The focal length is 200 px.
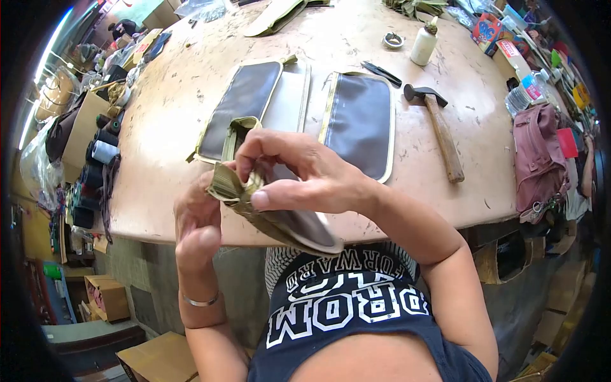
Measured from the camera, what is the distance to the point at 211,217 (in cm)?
17.1

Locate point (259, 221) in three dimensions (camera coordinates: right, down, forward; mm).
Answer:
(-36, 20, 137)

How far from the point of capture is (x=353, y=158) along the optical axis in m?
0.30

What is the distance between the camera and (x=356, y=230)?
11.52 inches

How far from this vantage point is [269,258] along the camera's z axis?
1.516ft

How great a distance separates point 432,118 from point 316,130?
224 mm

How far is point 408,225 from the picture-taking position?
18.6cm

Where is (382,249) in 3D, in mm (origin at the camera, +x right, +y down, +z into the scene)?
(144, 110, 356)

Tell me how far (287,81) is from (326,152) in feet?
0.87

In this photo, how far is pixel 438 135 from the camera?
28.7 cm

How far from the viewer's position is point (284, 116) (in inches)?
12.78

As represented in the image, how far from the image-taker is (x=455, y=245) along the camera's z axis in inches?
7.74

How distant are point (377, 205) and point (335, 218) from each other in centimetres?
13.8

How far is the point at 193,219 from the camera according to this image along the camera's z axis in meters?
0.13

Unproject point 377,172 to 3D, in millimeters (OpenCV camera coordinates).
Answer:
(107, -33, 298)
